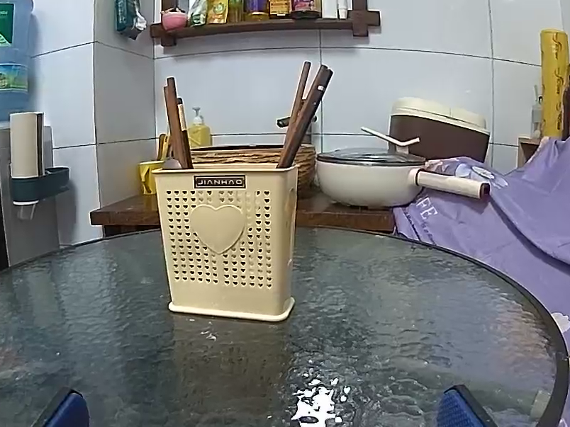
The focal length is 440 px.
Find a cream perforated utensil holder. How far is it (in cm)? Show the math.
Position in the image: (224, 217)
Edges: (226, 165), (226, 316)
Size in pixels = 316 − 165 = 151 px
True size ≈ 15.8 cm
Distance = focal length × true size ÷ size in pixels = 440 × 15.8 ÷ 151 = 46.0 cm
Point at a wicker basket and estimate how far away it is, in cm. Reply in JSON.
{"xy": [227, 152], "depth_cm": 105.6}
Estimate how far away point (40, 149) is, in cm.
97.4
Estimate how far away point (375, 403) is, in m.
0.31
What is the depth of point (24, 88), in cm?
103.7
